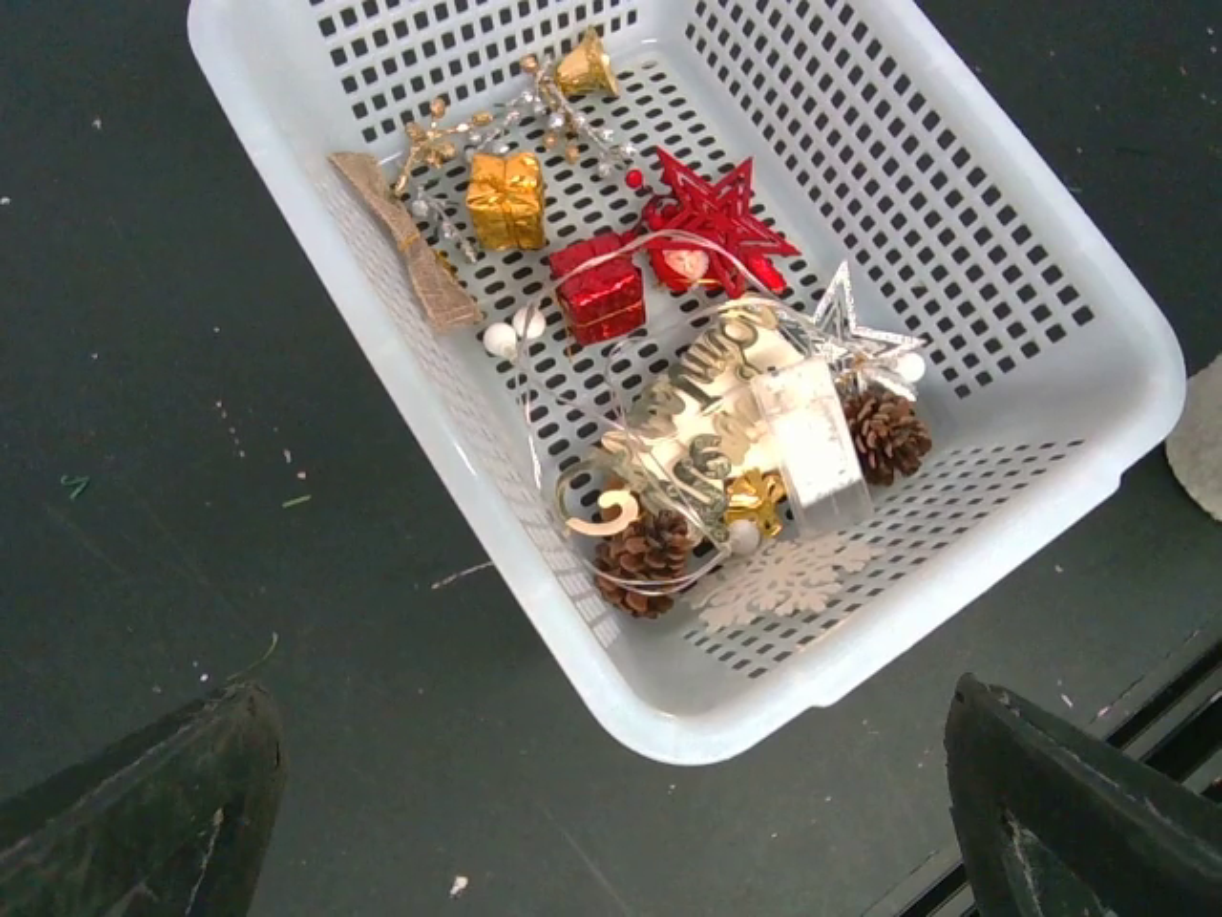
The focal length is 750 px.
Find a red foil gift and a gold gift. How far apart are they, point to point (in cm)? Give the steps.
Red foil gift: at (604, 297), depth: about 33.1 cm
Gold gift: at (506, 182), depth: about 34.4 cm
Difference in the image plane: about 7.2 cm
Depth difference = 34.4 - 33.1 = 1.3 cm
Total distance = sqrt(difference in the image plane^2 + depth difference^2) = sqrt(7.2^2 + 1.3^2) = 7.3 cm
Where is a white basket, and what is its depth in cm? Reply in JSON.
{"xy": [892, 167], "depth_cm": 34.5}
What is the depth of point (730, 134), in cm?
40.5
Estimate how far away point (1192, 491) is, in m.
0.388
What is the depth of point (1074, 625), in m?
0.366
